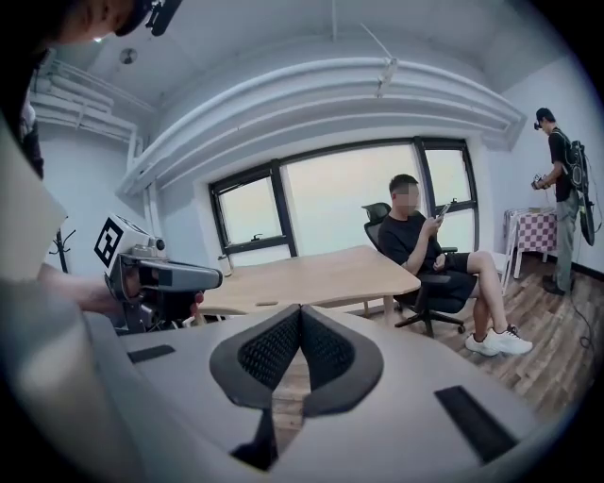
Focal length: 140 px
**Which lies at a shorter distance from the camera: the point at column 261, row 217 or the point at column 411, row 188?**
the point at column 411, row 188

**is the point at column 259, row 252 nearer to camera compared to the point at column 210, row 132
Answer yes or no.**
no

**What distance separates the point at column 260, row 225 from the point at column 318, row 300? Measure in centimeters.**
128 cm

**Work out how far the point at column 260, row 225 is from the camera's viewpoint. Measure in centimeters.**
164 cm

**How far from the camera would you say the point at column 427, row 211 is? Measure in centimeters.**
138 cm

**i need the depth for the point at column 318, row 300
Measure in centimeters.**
57 cm

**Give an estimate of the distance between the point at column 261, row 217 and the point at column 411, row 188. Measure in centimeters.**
146 cm

